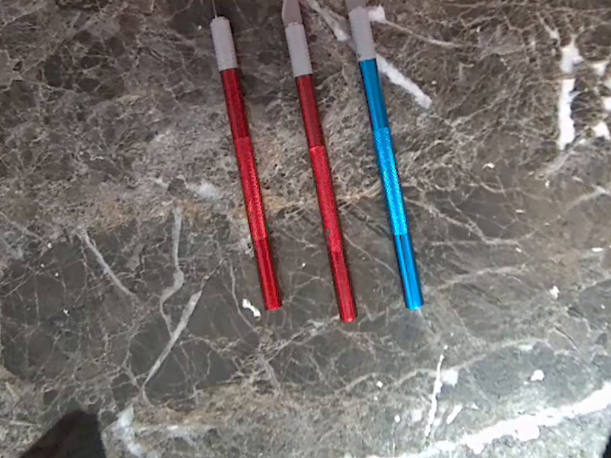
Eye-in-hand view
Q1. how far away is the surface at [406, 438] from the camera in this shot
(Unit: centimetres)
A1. Roughly 24.5 cm from the viewpoint.

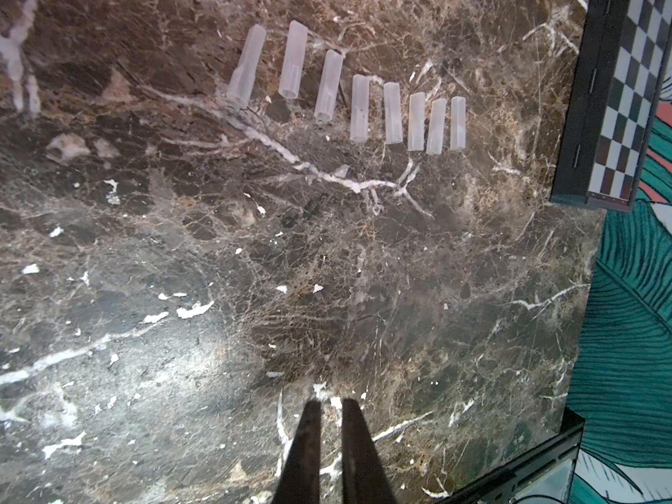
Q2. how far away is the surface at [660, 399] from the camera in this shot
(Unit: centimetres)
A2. Roughly 46.0 cm from the viewpoint.

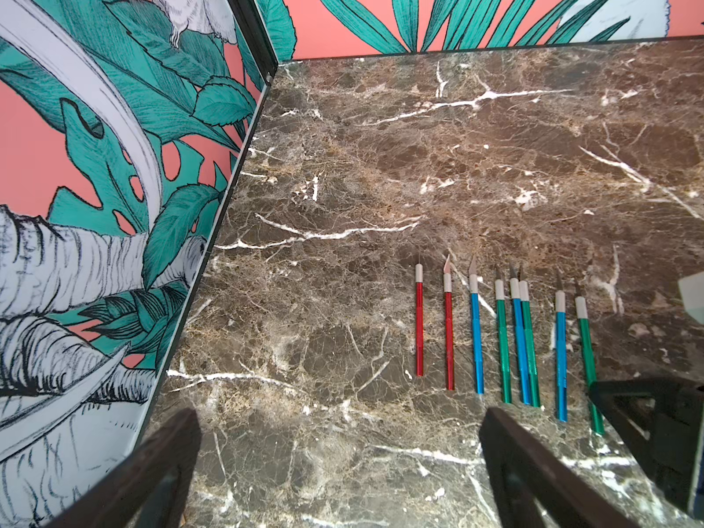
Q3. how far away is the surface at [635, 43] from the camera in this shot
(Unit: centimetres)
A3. Roughly 41.6 cm from the viewpoint.

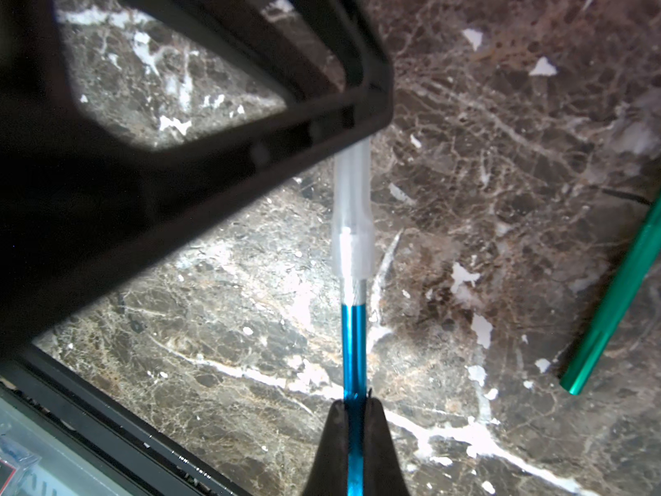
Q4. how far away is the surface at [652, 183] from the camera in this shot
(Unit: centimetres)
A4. Roughly 9.4 cm from the viewpoint.

